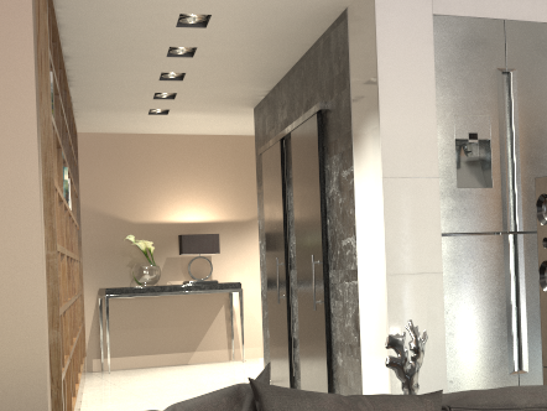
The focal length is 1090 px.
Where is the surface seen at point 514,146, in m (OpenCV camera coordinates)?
(1.32, -0.33, 5.93)

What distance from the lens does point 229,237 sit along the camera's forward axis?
1234 cm

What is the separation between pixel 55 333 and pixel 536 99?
2858 millimetres

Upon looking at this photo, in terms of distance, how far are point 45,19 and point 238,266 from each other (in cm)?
745

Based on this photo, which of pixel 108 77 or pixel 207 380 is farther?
pixel 207 380

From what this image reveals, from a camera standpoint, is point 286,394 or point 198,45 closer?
point 286,394

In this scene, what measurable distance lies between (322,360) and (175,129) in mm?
5144

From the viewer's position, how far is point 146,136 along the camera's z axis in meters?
12.1

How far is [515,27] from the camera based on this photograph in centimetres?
598

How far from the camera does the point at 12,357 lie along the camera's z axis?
469 cm

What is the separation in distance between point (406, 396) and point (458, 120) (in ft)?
11.8

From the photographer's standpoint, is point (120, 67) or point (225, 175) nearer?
point (120, 67)

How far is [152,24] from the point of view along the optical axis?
267 inches

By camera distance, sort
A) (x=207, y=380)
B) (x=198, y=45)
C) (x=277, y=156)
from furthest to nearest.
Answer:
(x=207, y=380) → (x=277, y=156) → (x=198, y=45)

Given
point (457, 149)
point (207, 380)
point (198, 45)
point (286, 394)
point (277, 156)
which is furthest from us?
point (207, 380)

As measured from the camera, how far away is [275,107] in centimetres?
911

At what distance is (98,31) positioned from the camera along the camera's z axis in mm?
6989

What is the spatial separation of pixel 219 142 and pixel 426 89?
22.1 feet

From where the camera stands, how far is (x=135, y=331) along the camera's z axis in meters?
12.0

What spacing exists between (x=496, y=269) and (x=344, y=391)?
1419 millimetres

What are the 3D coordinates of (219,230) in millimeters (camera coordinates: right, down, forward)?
(-578, 284, 12311)

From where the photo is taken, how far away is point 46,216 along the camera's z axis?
501 centimetres

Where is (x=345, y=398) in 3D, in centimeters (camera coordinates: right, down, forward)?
(15, 42, 236)
